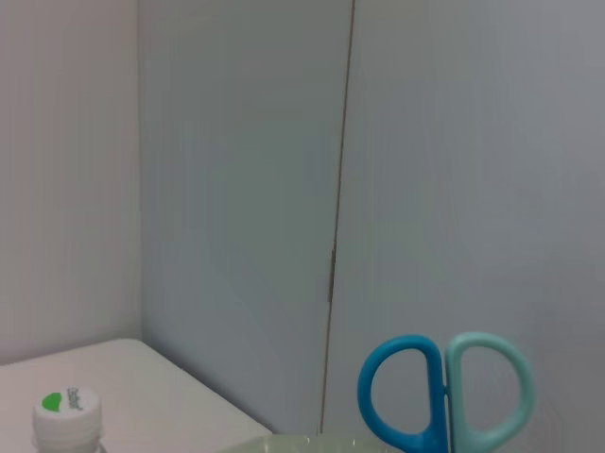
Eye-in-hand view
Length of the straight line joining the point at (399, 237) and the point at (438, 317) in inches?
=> I'd say 2.6 inches.
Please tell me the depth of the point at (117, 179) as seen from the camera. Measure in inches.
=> Depth: 30.3 inches.
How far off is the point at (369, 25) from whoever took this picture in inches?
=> About 17.4 inches.
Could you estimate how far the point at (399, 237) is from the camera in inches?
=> Around 17.3 inches.
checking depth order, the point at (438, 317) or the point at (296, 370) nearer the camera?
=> I'd say the point at (438, 317).
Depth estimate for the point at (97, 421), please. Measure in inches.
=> Somewhere near 11.2 inches.
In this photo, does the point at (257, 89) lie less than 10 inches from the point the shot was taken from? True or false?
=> False.
